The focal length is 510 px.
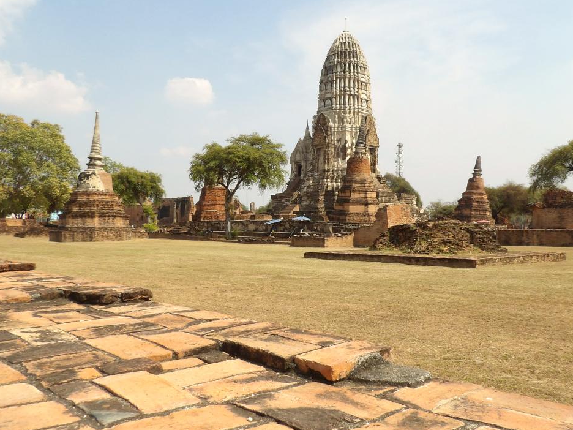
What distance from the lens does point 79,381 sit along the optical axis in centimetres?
206

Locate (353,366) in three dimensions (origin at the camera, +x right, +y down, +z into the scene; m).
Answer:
(0.29, 0.65, 2.20)

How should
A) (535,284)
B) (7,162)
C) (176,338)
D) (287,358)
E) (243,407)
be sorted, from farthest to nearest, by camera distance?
1. (7,162)
2. (535,284)
3. (176,338)
4. (287,358)
5. (243,407)

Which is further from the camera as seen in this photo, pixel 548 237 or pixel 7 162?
pixel 7 162

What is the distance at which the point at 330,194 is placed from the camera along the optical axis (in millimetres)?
39115

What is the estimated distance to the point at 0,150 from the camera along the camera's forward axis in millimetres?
28300

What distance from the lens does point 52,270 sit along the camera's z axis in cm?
821

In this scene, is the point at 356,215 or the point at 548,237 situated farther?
the point at 356,215

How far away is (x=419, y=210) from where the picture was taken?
41416mm

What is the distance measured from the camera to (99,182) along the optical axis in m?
24.9

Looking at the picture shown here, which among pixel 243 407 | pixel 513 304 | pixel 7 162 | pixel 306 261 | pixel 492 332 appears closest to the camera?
pixel 243 407

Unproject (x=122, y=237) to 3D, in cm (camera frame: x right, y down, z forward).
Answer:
(-744, 102, 2389)

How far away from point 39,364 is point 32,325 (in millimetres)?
957

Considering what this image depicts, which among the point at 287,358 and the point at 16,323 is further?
the point at 16,323

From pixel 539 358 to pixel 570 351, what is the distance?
33cm

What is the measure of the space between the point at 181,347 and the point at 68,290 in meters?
2.13

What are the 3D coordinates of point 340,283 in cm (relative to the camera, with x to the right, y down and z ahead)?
(70, 89, 662)

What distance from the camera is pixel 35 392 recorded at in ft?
6.38

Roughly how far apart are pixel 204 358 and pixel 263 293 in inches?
124

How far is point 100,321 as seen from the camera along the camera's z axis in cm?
325

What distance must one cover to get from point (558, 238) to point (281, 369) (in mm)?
20509

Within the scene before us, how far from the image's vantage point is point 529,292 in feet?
19.0

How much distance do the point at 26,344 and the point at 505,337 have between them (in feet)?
9.63
